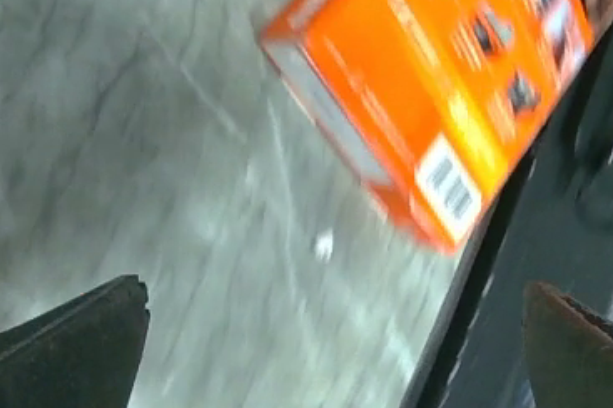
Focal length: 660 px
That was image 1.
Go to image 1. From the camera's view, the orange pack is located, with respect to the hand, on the right.
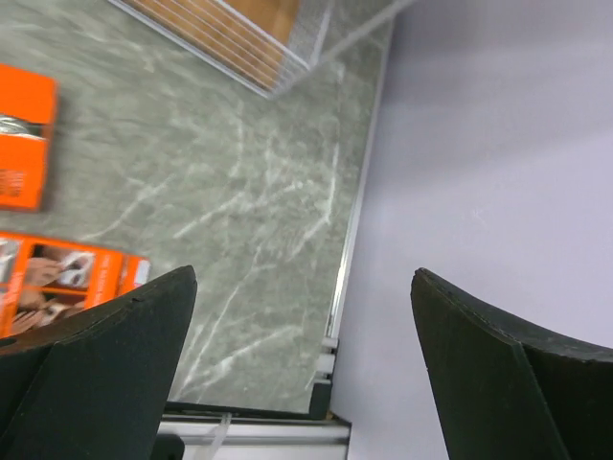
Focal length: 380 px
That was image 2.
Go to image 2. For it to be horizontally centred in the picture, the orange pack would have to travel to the right.
